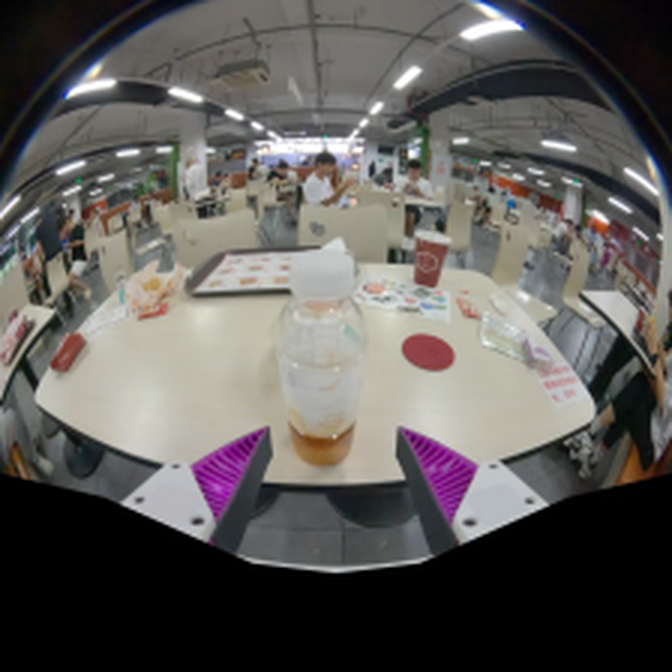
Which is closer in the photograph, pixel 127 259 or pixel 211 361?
pixel 211 361

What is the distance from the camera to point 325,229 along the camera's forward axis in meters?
0.91

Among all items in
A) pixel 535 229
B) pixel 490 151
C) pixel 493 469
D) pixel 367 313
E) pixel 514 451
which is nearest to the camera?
pixel 493 469

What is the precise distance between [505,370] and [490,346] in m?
0.06

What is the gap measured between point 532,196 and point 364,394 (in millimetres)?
8469

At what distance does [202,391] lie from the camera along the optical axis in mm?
327

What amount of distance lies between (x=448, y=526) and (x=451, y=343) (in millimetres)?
407

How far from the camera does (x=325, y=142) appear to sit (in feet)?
19.67

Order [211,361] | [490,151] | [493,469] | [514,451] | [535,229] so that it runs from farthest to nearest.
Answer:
[490,151], [535,229], [211,361], [514,451], [493,469]

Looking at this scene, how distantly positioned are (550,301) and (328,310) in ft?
11.70

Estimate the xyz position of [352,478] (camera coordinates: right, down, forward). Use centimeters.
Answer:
(1.6, 14.7, 24.0)

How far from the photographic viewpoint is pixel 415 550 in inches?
26.59

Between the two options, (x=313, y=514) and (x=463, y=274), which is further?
(x=313, y=514)

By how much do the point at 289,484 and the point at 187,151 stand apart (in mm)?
7834

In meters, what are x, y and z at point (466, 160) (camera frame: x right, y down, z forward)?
(3.672, -4.932, 5.449)

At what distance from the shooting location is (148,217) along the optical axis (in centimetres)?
479.9

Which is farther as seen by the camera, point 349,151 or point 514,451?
point 349,151

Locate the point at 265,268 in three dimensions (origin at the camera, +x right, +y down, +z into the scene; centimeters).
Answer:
(-18.7, -17.6, 66.1)

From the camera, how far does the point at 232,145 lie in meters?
5.72

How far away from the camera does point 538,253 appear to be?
4.34 meters

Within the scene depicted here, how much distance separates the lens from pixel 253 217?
887 mm

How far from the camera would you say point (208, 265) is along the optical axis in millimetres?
661

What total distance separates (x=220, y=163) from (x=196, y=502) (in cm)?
823.4
